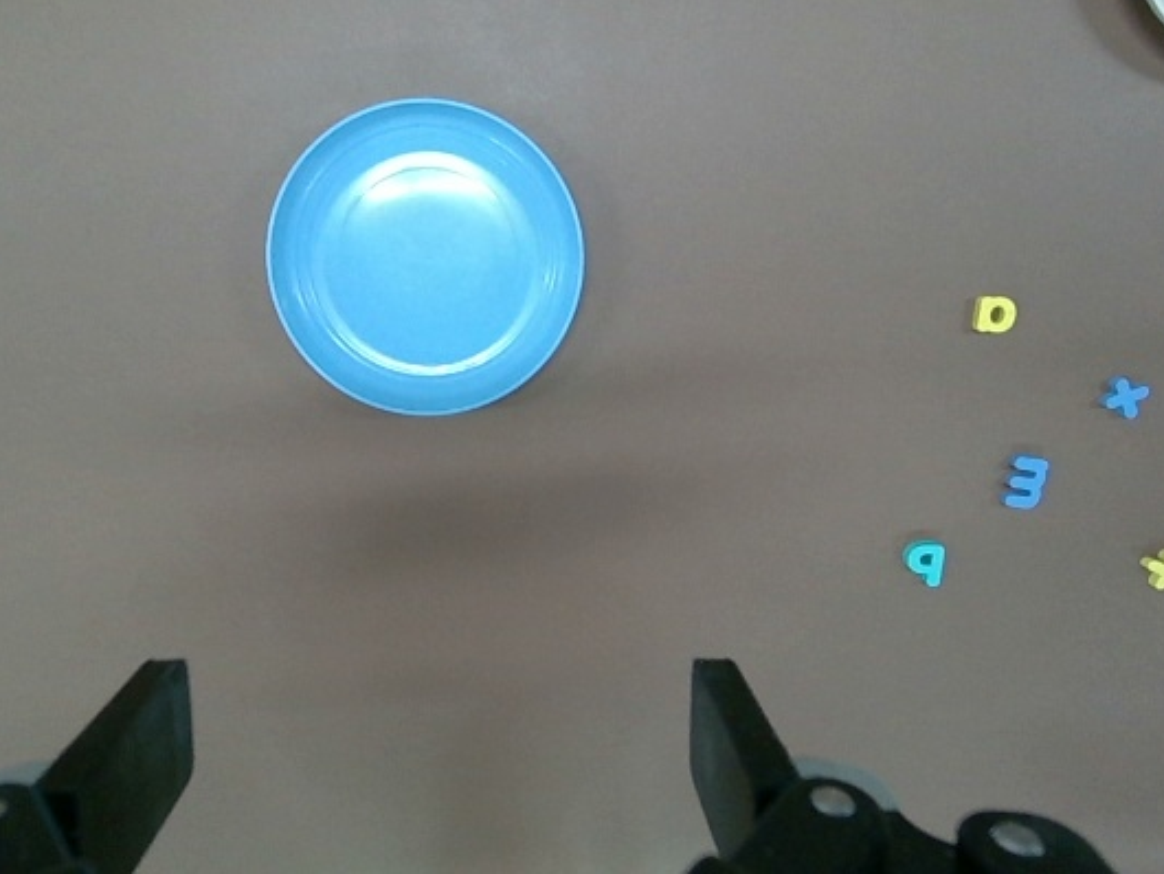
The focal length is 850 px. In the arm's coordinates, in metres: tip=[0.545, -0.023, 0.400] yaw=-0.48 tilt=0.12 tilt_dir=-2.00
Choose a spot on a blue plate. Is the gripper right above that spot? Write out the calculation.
Blue plate: pixel (424, 247)
Going straight down, the gripper lands at: (476, 328)
Gap right in the image ≈ -0.032 m
Gap up in the image ≈ 0.053 m
Image right, in the arm's axes = (cos(yaw), sin(yaw)) = (cos(-0.48), sin(-0.48)) = (0.887, -0.462)
Image up, in the arm's axes = (-sin(yaw), cos(yaw)) = (0.462, 0.887)
Move = gap right * image right + gap up * image up = -0.032 * (0.887, -0.462) + 0.053 * (0.462, 0.887) = (-0.004, 0.062) m
Goal = tip + move = (0.545, -0.023) + (-0.004, 0.062) = (0.541, 0.039) m
Length of the move = sqrt((-0.004)^2 + 0.062^2) = 0.062 m
Lined up (within 0.02 m)? 0.062 >= 0.02, so no
